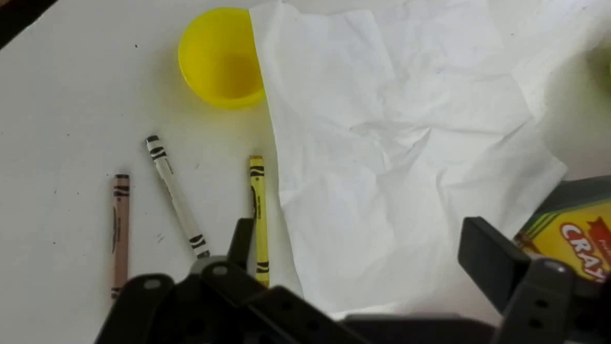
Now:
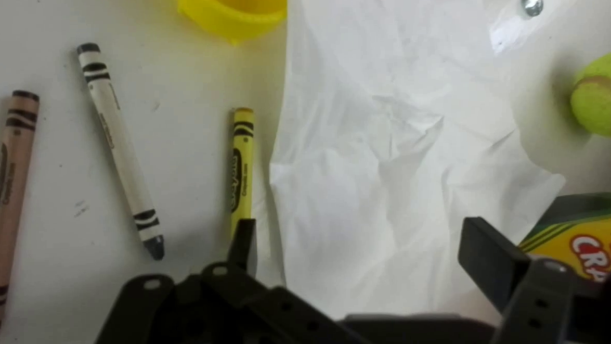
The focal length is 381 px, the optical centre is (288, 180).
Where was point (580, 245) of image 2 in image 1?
[568, 232]
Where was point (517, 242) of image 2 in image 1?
[513, 236]
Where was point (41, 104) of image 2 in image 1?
[131, 179]
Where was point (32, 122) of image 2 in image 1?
[126, 191]
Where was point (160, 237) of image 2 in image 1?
[207, 252]
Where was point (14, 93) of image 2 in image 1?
[116, 176]
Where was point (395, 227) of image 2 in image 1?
[394, 228]
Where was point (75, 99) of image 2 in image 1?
[148, 171]
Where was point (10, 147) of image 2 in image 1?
[117, 208]
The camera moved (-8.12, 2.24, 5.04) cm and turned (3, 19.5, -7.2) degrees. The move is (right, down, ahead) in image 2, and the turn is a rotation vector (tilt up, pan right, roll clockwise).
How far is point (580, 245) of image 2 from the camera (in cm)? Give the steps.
Same point in image 1: (568, 232)
Lens distortion: small
With the camera's turn undone = (568, 232) rotated by (-3, -19.5, 7.2) degrees = (397, 265)
Parallax in x = 397 - 580 = -183 px
Pixels from centre = 397 - 288 = 109 px
Depth = (focal length * move right - pixels from centre * move ahead) / parallax = (381 * (-8.12) - 109 * 5.04) / (-183) = (-3093.72 - 549.36) / (-183) = -3643.08 / (-183) = 19.9 cm
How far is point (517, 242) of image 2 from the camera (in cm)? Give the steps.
Same point in image 1: (513, 236)
Lens distortion: small
With the camera's turn undone = (513, 236) rotated by (-3, -19.5, 7.2) degrees = (355, 266)
Parallax in x = 355 - 517 = -162 px
Pixels from centre = 355 - 288 = 67 px
Depth = (focal length * move right - pixels from centre * move ahead) / parallax = (381 * (-8.12) - 67 * 5.04) / (-162) = (-3093.72 - 337.68) / (-162) = -3431.4 / (-162) = 21.2 cm
